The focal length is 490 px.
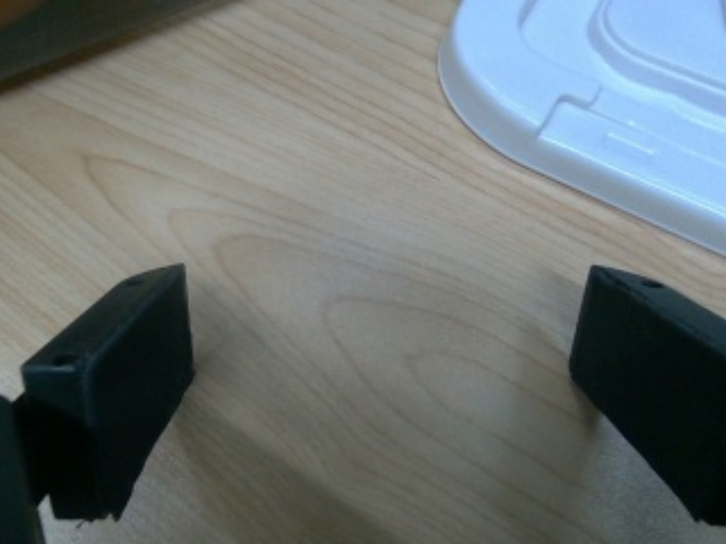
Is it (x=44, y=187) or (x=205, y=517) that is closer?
(x=205, y=517)

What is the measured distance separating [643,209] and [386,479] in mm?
88

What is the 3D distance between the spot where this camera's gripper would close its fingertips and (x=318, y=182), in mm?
34

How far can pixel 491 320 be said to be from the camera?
109 millimetres

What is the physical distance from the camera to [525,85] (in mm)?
127

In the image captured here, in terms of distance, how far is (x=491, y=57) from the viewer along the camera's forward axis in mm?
131

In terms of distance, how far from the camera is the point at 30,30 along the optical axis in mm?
131

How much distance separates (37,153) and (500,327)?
0.125 m

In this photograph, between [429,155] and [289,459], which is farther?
[429,155]

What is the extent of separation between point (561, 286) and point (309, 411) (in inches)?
2.45

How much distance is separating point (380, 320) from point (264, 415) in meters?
0.031

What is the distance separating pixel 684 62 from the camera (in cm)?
13.6

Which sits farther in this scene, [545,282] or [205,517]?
[545,282]

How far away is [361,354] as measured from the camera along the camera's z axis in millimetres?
103

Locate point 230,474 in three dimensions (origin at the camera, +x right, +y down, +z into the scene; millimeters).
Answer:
(-25, 38, 91)

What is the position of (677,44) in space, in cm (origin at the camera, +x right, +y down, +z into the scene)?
(8.5, -6.2, 13.9)

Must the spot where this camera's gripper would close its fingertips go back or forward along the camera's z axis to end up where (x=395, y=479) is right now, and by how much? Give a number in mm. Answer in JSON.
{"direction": "back", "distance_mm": 20}

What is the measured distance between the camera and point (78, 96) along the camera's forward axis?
5.31 inches

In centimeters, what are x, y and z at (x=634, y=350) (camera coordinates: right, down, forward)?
(4.1, 1.2, 7.8)

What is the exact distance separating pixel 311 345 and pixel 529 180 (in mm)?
70

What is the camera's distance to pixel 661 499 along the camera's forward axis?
0.307 ft

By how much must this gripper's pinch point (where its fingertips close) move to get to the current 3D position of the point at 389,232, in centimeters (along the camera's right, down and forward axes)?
(0.4, -1.6, 0.5)

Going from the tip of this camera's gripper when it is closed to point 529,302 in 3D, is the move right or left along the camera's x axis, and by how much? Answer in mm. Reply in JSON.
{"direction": "right", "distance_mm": 35}

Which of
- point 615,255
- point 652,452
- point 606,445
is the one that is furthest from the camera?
point 615,255

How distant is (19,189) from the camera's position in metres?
0.119

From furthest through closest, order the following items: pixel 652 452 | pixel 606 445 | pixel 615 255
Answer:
pixel 615 255, pixel 606 445, pixel 652 452

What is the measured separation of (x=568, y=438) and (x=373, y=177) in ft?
0.239
